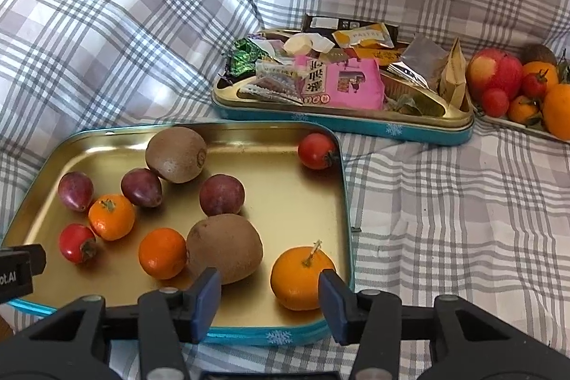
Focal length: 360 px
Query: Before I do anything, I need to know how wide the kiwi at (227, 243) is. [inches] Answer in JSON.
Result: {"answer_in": 2.1}
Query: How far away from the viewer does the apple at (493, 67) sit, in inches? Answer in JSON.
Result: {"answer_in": 13.3}
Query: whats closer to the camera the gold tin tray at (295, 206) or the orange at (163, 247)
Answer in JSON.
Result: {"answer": "orange"}
